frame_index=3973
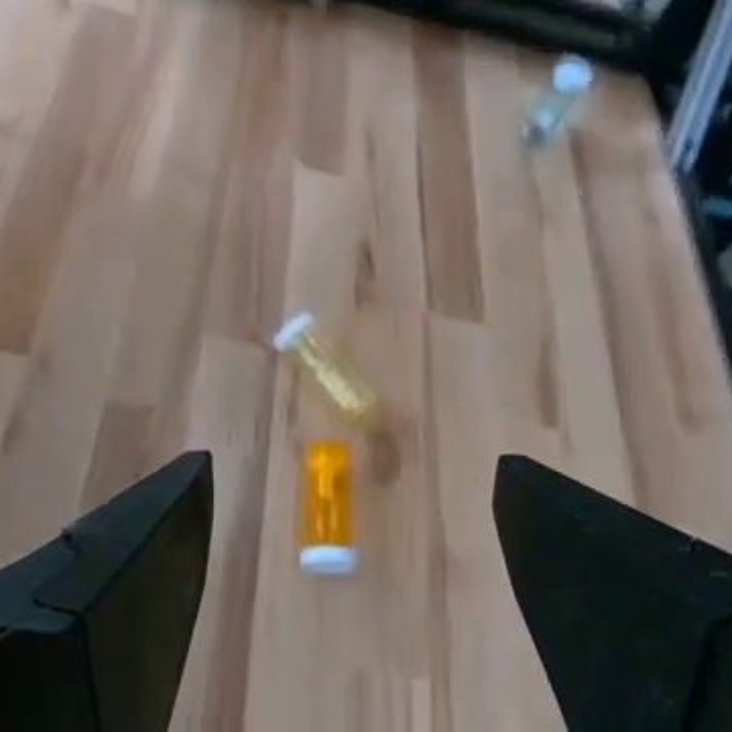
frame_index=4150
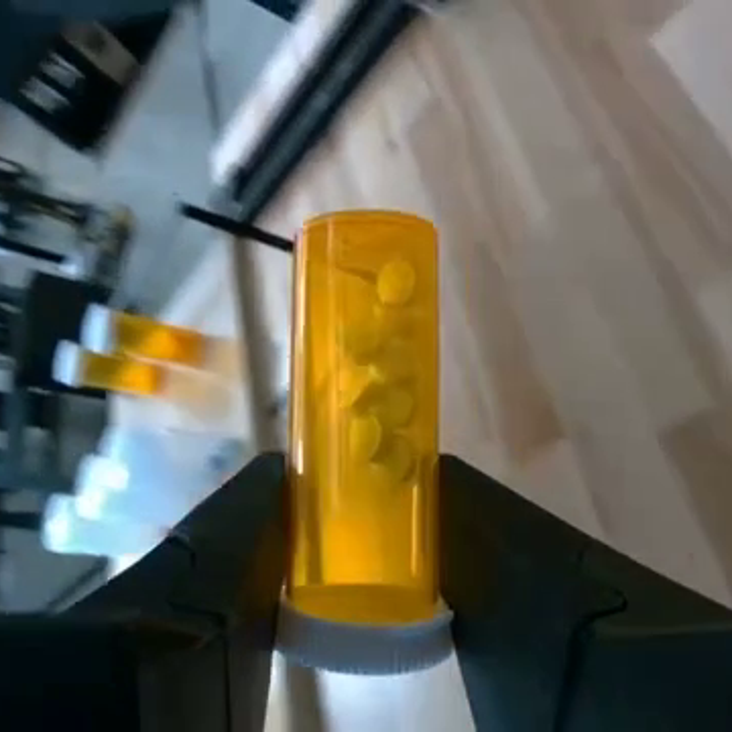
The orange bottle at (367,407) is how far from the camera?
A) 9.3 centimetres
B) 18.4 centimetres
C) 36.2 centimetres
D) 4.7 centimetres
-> A)
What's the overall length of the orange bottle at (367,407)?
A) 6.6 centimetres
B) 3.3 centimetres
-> A)
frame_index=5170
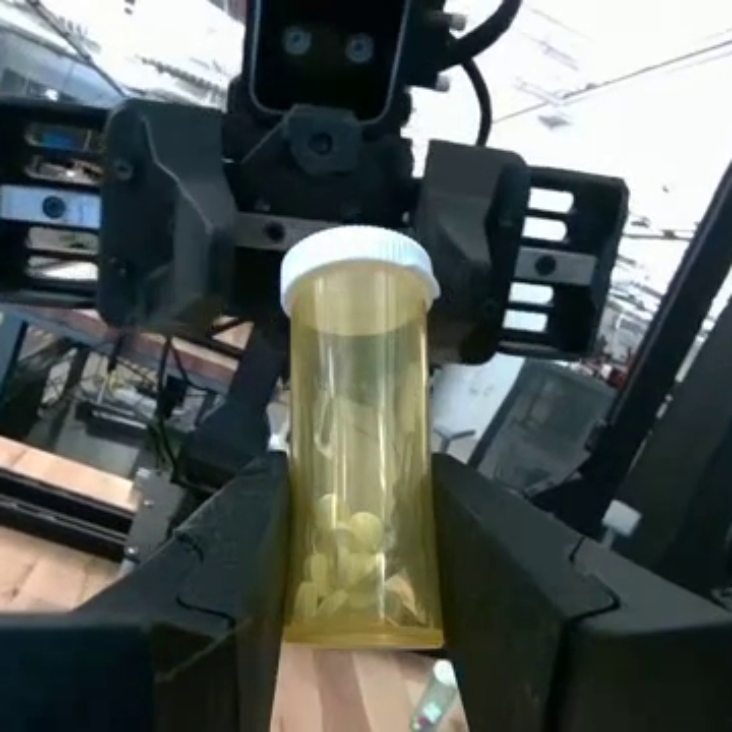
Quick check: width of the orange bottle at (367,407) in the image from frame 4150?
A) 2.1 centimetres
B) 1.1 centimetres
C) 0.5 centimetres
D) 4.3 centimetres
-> A)
